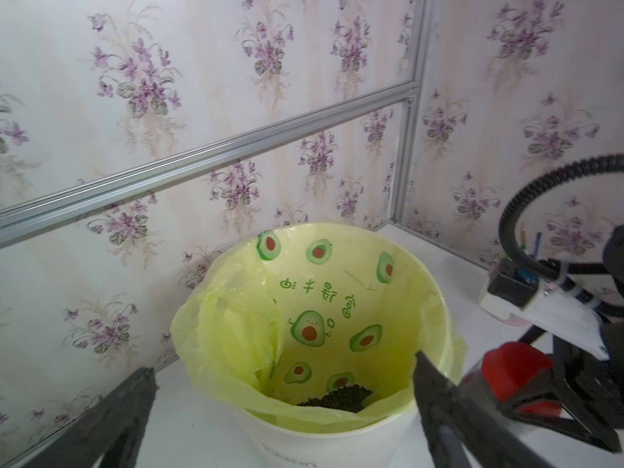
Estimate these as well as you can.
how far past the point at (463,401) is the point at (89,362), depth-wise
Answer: 375 mm.
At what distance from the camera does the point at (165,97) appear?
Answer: 401 mm.
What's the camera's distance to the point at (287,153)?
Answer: 599 mm.
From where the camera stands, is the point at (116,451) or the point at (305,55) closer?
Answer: The point at (116,451).
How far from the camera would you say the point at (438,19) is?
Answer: 669 mm.
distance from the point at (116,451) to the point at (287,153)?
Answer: 579 mm.
